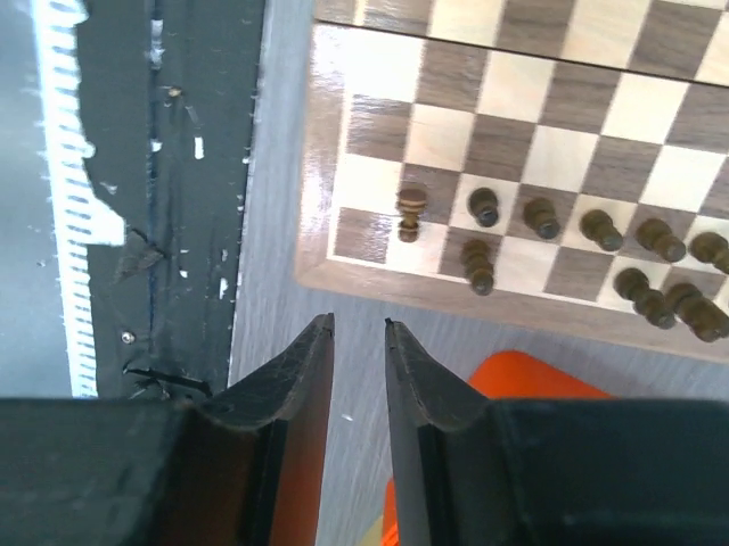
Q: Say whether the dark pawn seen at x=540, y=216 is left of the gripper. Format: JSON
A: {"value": false}
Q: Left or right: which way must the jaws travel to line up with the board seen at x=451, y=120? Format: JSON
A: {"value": "right"}
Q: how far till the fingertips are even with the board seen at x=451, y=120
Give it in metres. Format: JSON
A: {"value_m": 0.116}
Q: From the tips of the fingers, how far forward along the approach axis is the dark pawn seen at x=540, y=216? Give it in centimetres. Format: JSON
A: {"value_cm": 7.9}
